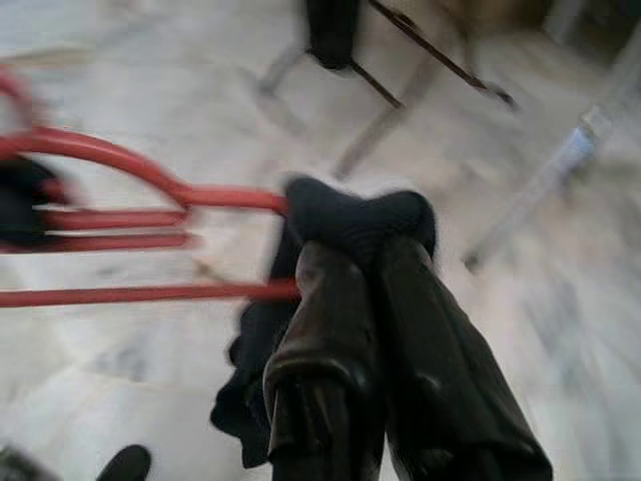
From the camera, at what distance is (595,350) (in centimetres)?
82.6

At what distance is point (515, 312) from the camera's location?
2.815 ft

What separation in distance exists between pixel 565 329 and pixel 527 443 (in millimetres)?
929

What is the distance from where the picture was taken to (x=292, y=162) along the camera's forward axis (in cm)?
105.8

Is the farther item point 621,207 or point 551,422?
point 621,207

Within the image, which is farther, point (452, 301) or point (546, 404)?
point (546, 404)

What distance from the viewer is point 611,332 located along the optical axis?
2.767ft

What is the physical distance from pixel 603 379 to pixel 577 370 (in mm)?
51

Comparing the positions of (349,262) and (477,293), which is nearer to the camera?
(349,262)

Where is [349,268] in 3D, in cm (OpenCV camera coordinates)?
(0.5, 0.7, 7.7)

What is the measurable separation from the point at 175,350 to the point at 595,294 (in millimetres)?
908

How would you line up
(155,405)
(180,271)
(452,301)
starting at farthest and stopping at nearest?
(180,271), (155,405), (452,301)

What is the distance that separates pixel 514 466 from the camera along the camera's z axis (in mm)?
62

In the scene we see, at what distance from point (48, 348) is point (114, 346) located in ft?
0.45

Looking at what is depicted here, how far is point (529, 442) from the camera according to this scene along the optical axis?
65mm

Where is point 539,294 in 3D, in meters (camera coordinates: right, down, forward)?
(0.477, 0.132, 0.879)

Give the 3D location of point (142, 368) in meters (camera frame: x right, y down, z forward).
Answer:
(-0.357, 0.268, 0.801)

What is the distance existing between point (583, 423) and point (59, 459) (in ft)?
3.18

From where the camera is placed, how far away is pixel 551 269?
2.988 feet

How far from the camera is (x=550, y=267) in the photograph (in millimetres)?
914

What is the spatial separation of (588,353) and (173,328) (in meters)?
0.86

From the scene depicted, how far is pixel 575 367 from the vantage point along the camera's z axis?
810mm

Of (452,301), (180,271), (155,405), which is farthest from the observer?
(180,271)
